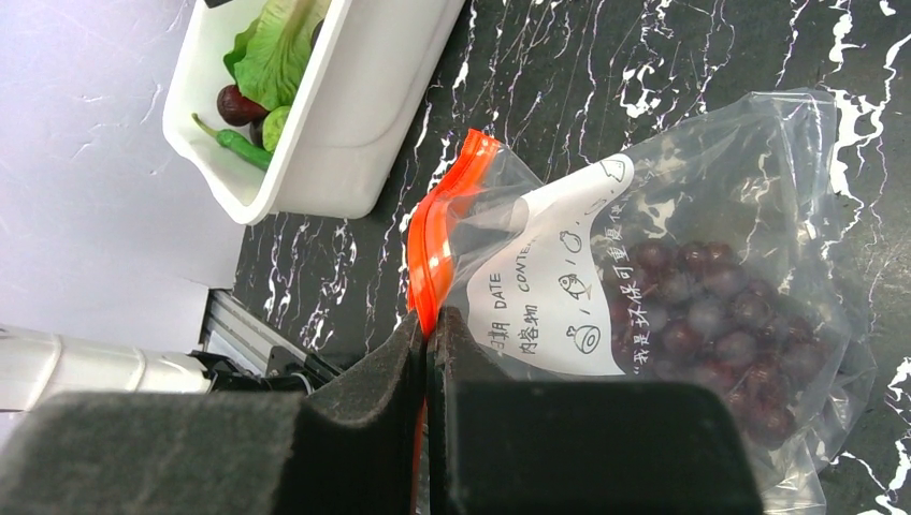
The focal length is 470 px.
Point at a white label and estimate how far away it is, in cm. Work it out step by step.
Location: (539, 315)
Opposite edges: (543, 368), (552, 183)
Span in the image = √((552 - 543)² + (368 - 183)²) = 185 px
Actual span ≈ 6.4 cm
Distance from the camera = focal length × actual span / span in the image = 470 × 6.4 / 185 = 16.3 cm
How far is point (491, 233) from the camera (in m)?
0.151
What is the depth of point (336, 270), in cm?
56.5
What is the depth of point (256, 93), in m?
0.557
